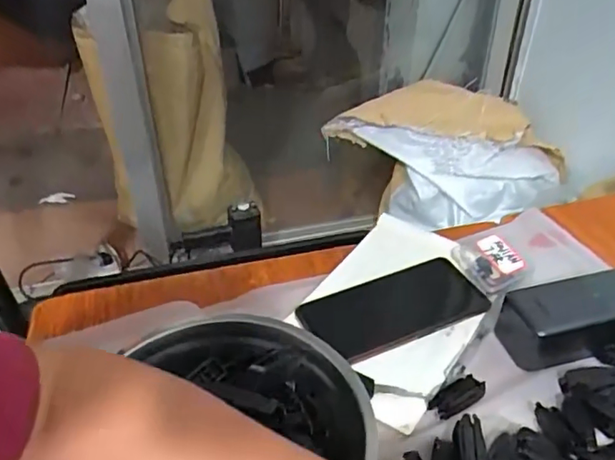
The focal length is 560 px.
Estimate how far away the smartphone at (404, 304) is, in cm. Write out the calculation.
Edge pixels: (318, 337), (473, 284)
Real size across the view ≈ 15.1 cm
Size in pixels = √((473 − 318)² + (337 − 284)²) = 164 px
Distance = focal length × real size / size in pixels = 560 × 15.1 / 164 = 51.6 cm
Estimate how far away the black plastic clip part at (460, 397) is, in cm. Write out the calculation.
Edge pixels: (437, 412), (485, 382)
Real size across the view ≈ 4.5 cm
Size in pixels = √((485 − 437)² + (412 − 382)²) = 57 px
Distance = focal length × real size / size in pixels = 560 × 4.5 / 57 = 44.2 cm
